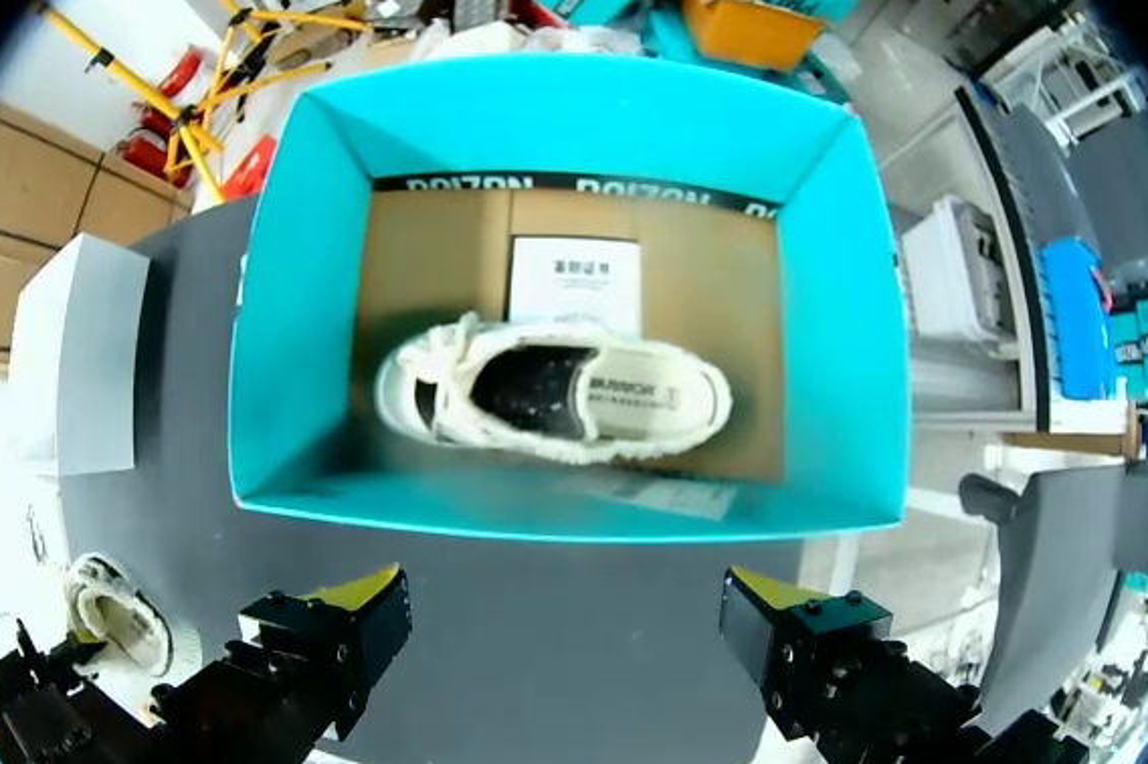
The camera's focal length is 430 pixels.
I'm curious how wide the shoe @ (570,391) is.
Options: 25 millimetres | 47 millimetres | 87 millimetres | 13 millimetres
87 millimetres
